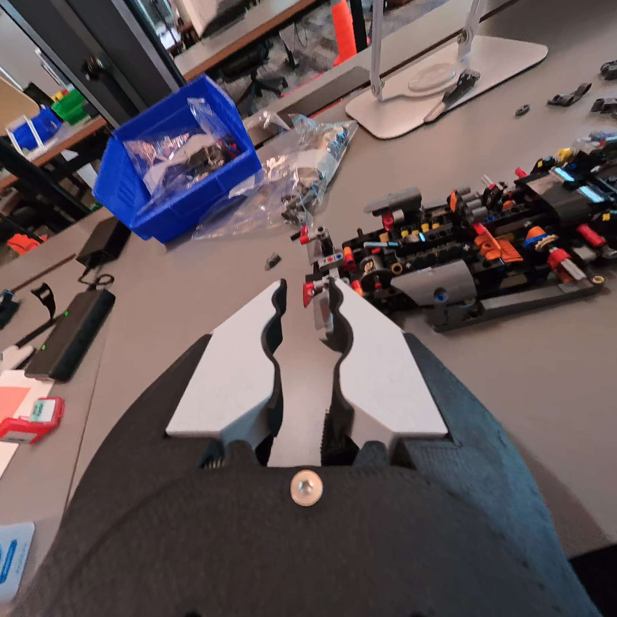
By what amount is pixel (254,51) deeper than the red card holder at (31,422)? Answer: 216.1 cm
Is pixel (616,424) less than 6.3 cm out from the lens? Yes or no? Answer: no
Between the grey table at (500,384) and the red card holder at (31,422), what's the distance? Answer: 43.5 cm
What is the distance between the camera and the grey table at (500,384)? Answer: 16.3 cm
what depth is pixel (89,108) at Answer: 136.2 cm
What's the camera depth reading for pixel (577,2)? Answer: 35.8 cm
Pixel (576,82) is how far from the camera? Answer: 27.8 cm
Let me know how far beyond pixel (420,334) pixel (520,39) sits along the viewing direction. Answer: 16.5 cm
